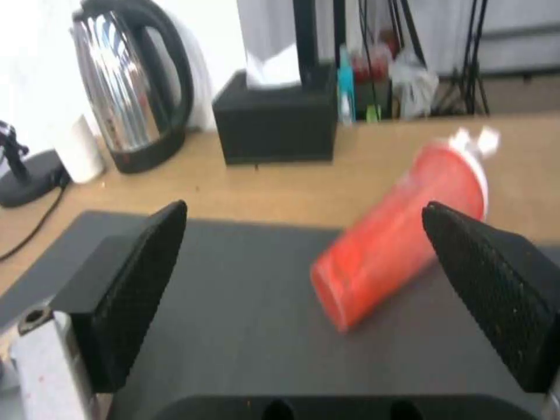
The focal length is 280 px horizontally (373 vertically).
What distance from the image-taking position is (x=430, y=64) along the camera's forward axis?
2458 millimetres

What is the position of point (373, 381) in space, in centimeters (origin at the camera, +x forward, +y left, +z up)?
(25.7, -8.5, -11.9)

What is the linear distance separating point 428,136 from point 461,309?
282 mm

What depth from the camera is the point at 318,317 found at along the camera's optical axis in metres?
0.308

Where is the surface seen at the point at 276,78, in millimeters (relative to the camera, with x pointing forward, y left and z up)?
(503, 8, 173)

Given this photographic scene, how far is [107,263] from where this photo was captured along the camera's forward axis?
79 mm

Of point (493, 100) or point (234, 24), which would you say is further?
point (493, 100)

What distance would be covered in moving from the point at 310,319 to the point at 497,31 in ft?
9.063

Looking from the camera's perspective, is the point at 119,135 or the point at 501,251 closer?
the point at 501,251

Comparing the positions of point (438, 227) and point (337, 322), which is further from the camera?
point (337, 322)

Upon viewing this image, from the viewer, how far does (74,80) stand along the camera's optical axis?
2.327 feet

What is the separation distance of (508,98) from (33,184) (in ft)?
8.873

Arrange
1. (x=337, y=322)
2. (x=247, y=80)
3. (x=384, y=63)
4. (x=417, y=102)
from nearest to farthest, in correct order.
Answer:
1. (x=337, y=322)
2. (x=247, y=80)
3. (x=384, y=63)
4. (x=417, y=102)

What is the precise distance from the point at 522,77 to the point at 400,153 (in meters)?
2.572

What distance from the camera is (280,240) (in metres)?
0.393

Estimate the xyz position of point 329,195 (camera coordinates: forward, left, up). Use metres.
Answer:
(0.439, -0.075, 0.015)

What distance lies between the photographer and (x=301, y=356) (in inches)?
11.13

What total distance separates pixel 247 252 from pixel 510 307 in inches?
12.94

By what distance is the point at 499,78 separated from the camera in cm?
228.3

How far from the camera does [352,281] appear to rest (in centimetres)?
26.5

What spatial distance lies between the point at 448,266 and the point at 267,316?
9.33 inches

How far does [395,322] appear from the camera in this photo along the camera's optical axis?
0.289 m

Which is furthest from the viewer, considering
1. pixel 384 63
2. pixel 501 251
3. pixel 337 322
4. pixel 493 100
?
pixel 493 100
